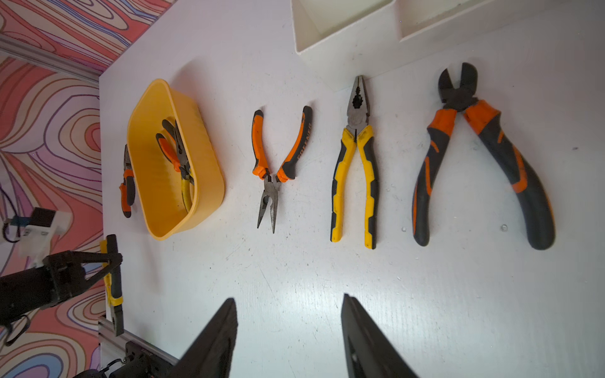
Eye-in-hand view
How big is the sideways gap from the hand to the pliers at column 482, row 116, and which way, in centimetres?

16.1 to the right

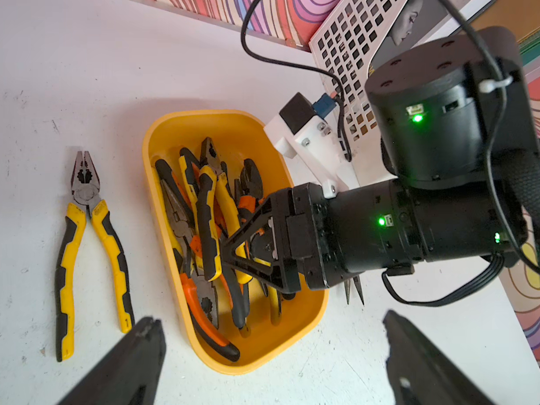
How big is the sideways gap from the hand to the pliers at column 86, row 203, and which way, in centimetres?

17.7 to the left

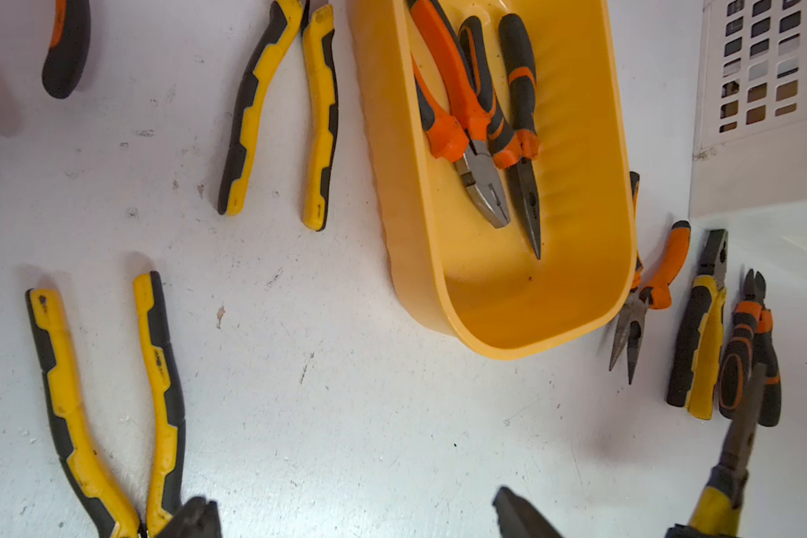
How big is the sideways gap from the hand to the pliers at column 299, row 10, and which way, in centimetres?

2.9 to the left

